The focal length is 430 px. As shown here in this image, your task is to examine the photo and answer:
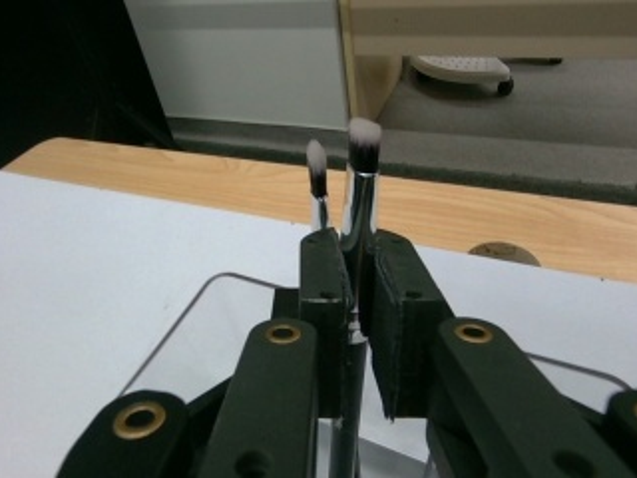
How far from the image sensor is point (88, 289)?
0.995 feet

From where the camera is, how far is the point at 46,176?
0.467 meters

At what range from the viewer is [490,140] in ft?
4.790

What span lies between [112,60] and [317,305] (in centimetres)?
147.1

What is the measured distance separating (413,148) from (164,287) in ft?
4.310

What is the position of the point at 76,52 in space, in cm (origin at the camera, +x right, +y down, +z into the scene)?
(-72.4, -55.8, 127.8)

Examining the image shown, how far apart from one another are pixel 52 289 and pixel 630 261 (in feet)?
1.294

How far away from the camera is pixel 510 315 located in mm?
241

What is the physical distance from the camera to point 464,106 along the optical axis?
5.384 feet

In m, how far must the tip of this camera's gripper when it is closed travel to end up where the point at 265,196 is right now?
0.282

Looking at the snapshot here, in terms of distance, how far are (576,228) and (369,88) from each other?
1.297 meters

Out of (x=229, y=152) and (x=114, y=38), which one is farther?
(x=229, y=152)

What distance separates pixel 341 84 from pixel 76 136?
0.882 m

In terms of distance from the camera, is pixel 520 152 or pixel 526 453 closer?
pixel 526 453

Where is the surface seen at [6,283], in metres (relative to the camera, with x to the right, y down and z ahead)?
(-0.233, 0.033, 0.319)

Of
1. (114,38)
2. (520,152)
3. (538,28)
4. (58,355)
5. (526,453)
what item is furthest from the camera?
(520,152)

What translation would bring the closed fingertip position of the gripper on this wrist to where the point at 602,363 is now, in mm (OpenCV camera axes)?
(132, 55, 101)

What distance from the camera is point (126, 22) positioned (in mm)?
1194

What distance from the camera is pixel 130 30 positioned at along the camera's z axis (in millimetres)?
1207

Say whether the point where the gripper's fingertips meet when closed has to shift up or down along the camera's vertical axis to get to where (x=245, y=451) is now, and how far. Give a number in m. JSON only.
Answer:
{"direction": "down", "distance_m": 0.017}

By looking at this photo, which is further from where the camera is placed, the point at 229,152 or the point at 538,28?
the point at 229,152

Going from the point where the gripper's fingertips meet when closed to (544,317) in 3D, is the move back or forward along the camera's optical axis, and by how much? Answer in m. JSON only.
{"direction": "forward", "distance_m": 0.124}

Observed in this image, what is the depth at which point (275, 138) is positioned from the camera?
1602mm

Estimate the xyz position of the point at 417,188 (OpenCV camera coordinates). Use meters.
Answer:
(0.083, -0.043, 0.365)

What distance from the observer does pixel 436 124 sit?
157.6 centimetres

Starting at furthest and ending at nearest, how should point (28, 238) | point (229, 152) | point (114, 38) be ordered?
point (229, 152)
point (114, 38)
point (28, 238)

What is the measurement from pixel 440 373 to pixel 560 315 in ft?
0.660
